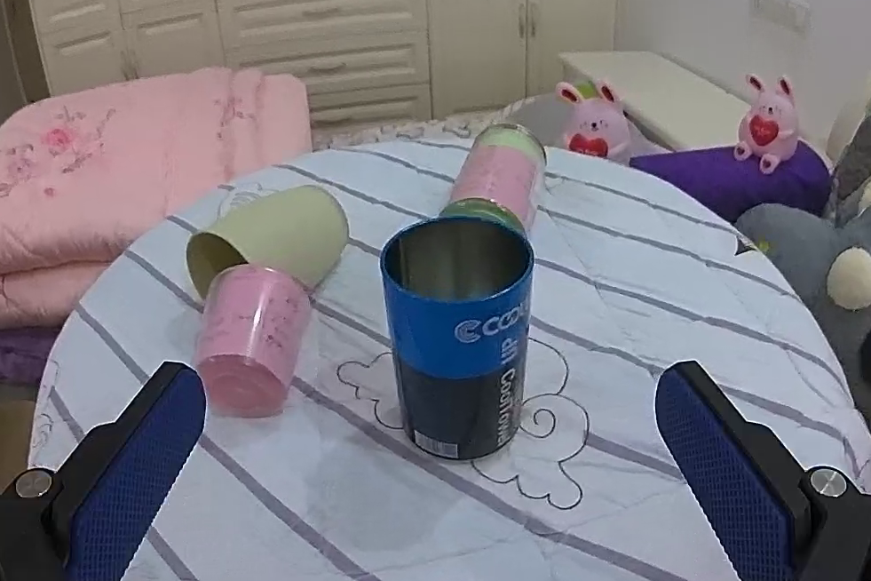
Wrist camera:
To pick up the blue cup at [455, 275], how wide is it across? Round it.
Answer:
2 in
